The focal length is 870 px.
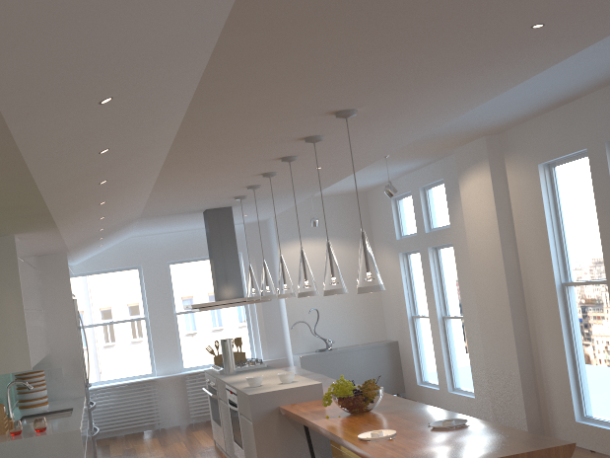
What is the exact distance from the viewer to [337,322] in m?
11.4

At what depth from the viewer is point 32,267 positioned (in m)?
7.58

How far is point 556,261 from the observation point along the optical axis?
7242mm

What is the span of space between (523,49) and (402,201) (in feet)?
22.1

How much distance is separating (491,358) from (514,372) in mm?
460

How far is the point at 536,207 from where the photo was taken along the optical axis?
7.38 m

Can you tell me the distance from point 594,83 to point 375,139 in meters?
1.55

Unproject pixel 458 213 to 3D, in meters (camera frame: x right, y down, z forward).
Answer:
(1.56, -0.15, 8.91)

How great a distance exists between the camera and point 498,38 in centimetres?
368

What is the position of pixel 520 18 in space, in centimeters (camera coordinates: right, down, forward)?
(83, -80, 341)

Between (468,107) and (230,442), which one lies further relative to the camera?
(230,442)

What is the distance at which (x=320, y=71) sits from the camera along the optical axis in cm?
379

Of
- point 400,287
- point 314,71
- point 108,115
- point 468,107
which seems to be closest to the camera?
point 108,115

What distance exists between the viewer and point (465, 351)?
9340 millimetres

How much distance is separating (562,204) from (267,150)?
9.14 ft

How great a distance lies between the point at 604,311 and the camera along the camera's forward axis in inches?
264

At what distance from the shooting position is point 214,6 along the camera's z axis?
2657mm

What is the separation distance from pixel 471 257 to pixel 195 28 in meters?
6.04

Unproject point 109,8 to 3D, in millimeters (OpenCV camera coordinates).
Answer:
(-488, -550, 2194)

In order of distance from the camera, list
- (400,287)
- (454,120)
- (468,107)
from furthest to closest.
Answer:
(400,287) → (454,120) → (468,107)

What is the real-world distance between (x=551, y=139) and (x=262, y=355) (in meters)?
5.76

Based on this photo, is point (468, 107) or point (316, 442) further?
point (316, 442)

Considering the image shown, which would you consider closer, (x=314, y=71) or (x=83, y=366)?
(x=314, y=71)
